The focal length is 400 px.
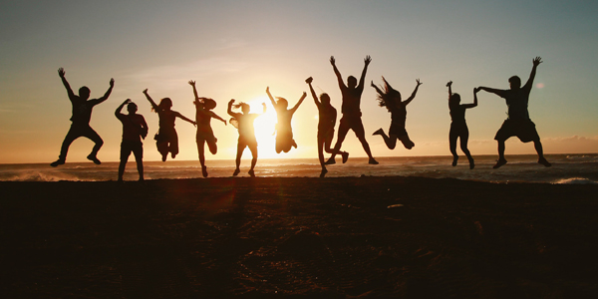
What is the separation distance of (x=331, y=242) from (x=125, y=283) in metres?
2.53

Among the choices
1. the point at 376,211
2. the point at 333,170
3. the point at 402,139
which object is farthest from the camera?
the point at 333,170

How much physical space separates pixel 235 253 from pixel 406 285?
2.10 metres

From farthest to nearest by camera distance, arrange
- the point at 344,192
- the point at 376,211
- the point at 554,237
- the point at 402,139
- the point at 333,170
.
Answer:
the point at 333,170, the point at 402,139, the point at 344,192, the point at 376,211, the point at 554,237

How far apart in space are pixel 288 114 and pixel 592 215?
24.0ft

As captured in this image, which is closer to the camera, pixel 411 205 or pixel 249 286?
pixel 249 286

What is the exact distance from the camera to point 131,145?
32.6 feet

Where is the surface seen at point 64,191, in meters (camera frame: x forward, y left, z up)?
(8.27, 4.80, -0.87)

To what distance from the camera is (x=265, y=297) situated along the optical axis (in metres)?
4.10

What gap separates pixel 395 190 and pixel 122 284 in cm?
579

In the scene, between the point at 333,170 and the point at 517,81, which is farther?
the point at 333,170

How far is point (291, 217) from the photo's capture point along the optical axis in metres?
6.45

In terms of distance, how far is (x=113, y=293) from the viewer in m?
4.07

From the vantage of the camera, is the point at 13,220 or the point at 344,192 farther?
the point at 344,192

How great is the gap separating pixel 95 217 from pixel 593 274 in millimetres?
6673

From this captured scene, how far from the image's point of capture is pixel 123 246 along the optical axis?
5.20 meters

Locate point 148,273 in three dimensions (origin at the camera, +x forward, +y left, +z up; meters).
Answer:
(4.53, 1.69, -1.39)

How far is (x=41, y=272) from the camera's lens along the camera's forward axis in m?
4.47

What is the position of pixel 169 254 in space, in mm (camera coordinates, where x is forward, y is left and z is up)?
(5020, 1601, -1305)

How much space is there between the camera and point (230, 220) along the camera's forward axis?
6316mm

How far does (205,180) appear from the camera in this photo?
10.8m

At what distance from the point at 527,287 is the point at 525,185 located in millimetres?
5757

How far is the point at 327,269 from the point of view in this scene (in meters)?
4.71
